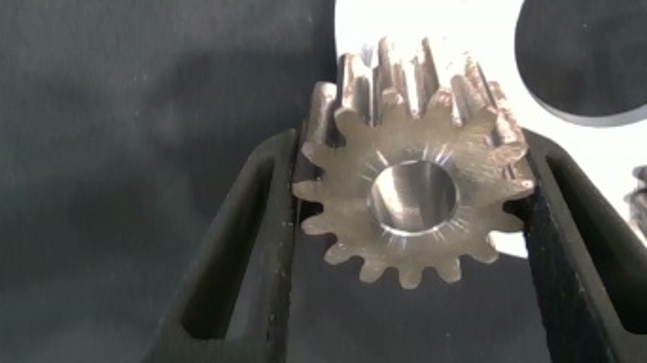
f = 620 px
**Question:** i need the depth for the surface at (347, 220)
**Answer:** 10.8 cm

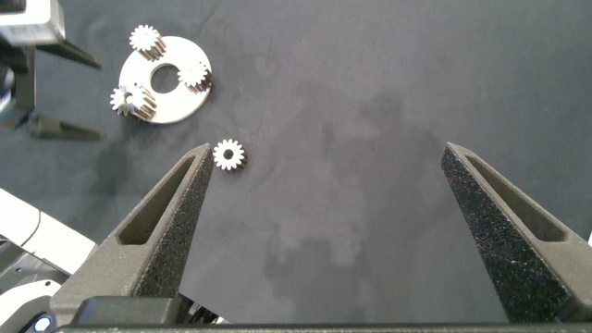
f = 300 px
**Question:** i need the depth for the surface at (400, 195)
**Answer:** 40.5 cm

